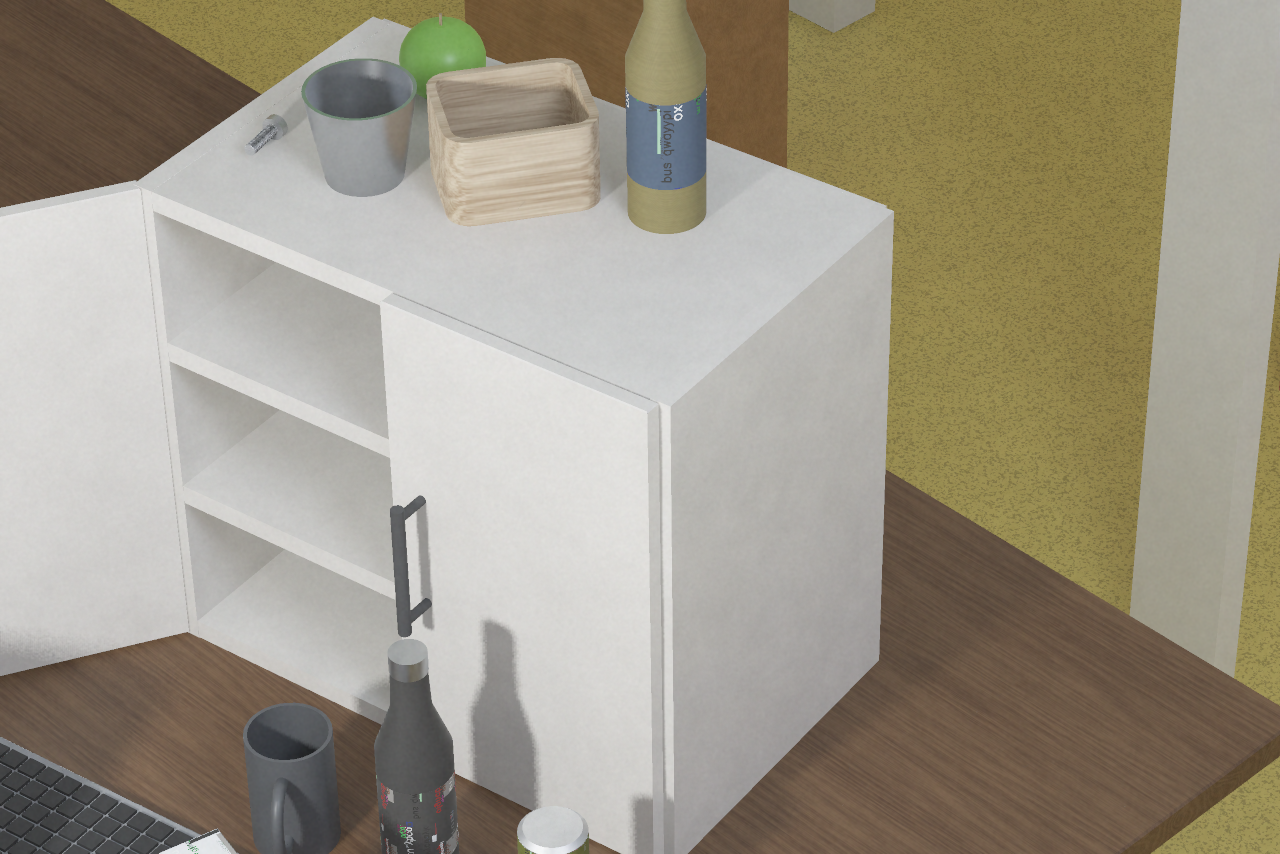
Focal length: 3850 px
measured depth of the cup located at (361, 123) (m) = 2.90
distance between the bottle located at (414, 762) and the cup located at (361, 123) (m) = 0.48
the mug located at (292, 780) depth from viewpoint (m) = 2.96
